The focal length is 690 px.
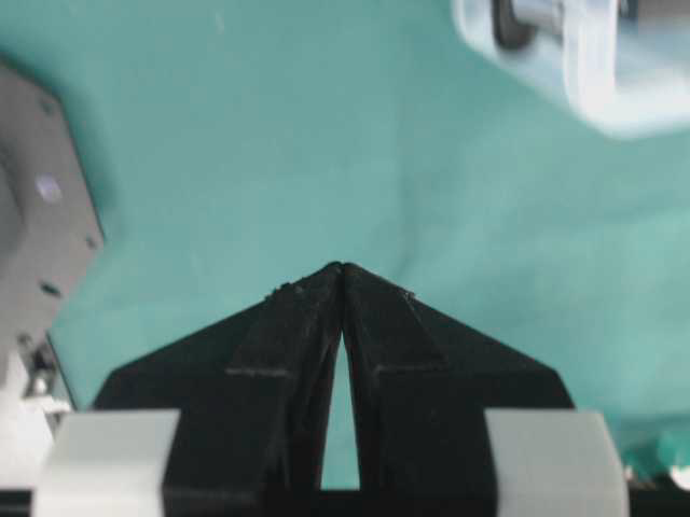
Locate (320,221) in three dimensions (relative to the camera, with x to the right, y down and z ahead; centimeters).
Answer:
(-0.8, -2.1, 44.0)

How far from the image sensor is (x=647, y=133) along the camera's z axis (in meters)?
0.453

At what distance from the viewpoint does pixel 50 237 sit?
0.400m

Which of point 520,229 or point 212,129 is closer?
point 212,129

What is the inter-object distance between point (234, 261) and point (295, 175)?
70mm

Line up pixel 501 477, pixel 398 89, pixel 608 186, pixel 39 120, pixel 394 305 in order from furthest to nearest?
pixel 608 186 > pixel 398 89 > pixel 39 120 > pixel 394 305 > pixel 501 477

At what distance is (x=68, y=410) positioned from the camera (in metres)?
0.453

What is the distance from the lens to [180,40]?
376mm

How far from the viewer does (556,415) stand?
0.084 m

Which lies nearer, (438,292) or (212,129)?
(212,129)

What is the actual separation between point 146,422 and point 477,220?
39.6 cm

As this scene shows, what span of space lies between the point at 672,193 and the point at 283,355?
45.4 cm

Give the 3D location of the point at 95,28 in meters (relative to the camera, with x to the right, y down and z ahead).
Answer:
(-0.128, -0.120, 0.366)

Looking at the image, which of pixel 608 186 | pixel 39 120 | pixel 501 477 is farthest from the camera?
pixel 608 186

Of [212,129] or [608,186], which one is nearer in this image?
[212,129]

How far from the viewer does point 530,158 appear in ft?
1.467

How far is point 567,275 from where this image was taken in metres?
0.494

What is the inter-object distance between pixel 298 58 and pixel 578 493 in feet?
1.148

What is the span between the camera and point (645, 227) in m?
0.487

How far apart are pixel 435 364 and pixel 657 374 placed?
523 mm

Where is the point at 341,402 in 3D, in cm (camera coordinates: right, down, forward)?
(0.5, 11.0, 50.7)

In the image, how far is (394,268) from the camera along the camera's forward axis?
0.466 meters

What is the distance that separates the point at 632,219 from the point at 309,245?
0.752ft
